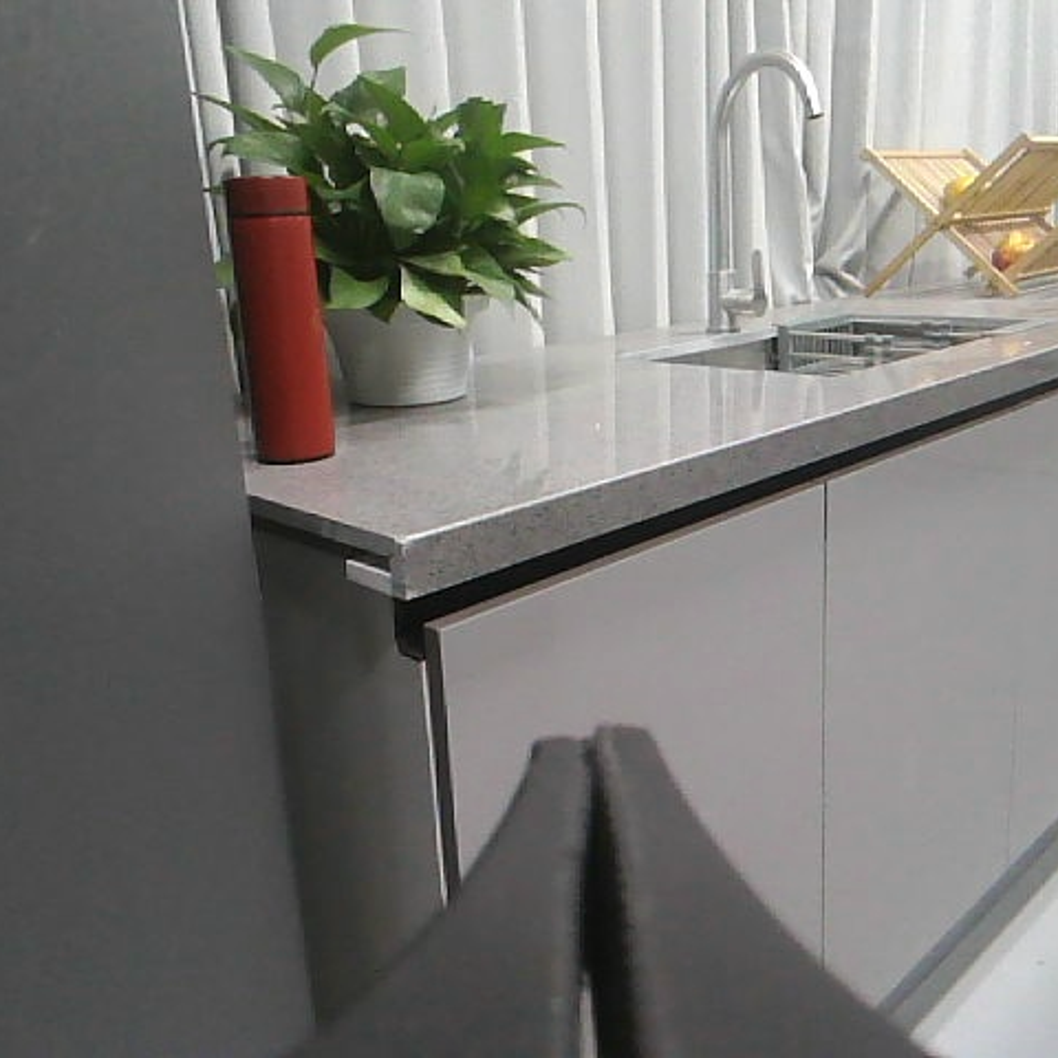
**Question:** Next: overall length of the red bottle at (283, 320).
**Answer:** It measures roughly 22.1 cm.

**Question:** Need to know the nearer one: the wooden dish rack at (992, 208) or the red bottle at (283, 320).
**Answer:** The red bottle, it seems.

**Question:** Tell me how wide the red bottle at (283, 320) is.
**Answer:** 6.2 cm or so.

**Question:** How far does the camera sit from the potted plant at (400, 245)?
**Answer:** 98.8 cm, roughly.

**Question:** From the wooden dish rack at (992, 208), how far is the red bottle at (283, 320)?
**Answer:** Somewhere around 164.6 cm.

